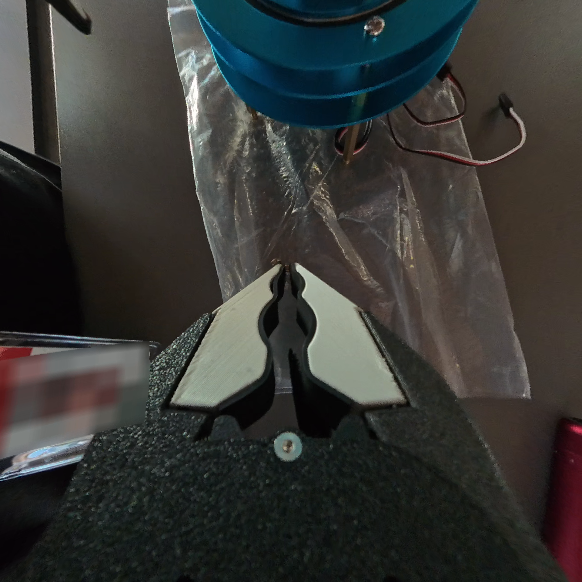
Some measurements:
### Which is the more faraway one, point (306, 279) or point (379, 309)?
point (379, 309)

### Distance of point (77, 195) relative to point (282, 531), in m?
around 0.231 m

### Guess how far point (502, 14) is from the lens. (Unit: m)
around 0.154 m

### Looking at this photo, what's the depth of point (464, 169), in m?
around 0.148 m

### Point (306, 279) is how far from point (464, 169), in m?
around 0.123 m

### Given point (282, 531) and point (162, 239), return the one closer to the camera.
point (282, 531)

### Let me check the distance from point (379, 309) to point (502, 14). (Unit: m)
around 0.202 m

### Give the depth of point (77, 195) relative to the camera. (Unit: m)
around 0.176 m

